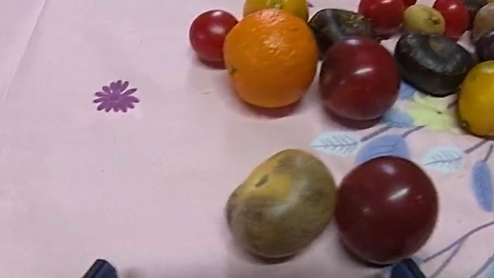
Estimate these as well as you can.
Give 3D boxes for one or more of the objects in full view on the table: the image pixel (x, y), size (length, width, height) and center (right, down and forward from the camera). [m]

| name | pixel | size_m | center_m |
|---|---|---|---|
| dark red round fruit | [386, 211] | [0.035, 0.031, 0.033] | [0.048, 0.029, 0.116] |
| brown potato | [287, 200] | [0.036, 0.030, 0.030] | [0.012, 0.027, 0.120] |
| orange fruit | [271, 56] | [0.039, 0.032, 0.037] | [0.010, -0.032, 0.157] |
| dark red round fruit | [359, 79] | [0.035, 0.030, 0.031] | [0.051, -0.024, 0.154] |

